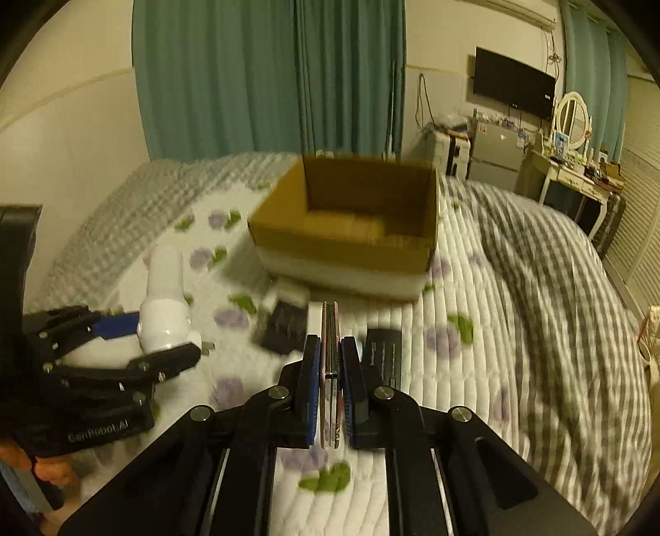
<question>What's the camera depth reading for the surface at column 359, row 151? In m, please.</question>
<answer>2.066 m</answer>
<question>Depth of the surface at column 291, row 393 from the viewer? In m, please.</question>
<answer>0.076 m</answer>
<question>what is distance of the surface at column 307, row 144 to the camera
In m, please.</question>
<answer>2.135 m</answer>
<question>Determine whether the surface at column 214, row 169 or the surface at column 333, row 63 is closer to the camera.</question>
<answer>the surface at column 214, row 169</answer>
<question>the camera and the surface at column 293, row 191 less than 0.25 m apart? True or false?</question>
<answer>false</answer>
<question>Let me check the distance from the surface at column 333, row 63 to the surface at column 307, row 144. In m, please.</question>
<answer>0.833 m</answer>
